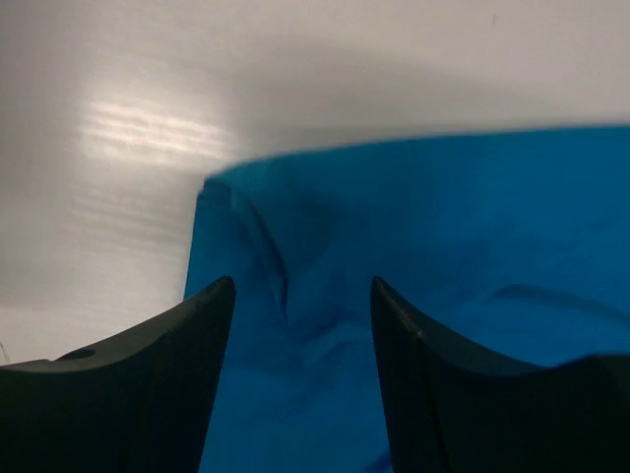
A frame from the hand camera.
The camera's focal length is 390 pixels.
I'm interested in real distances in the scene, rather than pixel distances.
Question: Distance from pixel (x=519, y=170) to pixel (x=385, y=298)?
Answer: 10.6cm

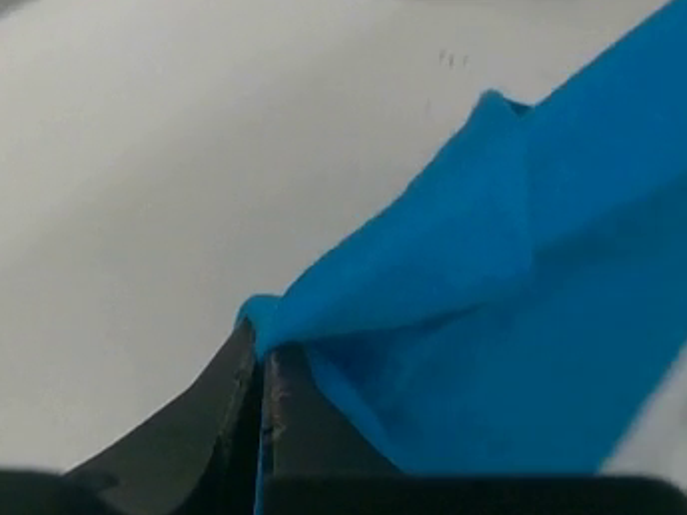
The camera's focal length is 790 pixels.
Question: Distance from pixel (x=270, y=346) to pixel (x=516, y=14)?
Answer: 72.9cm

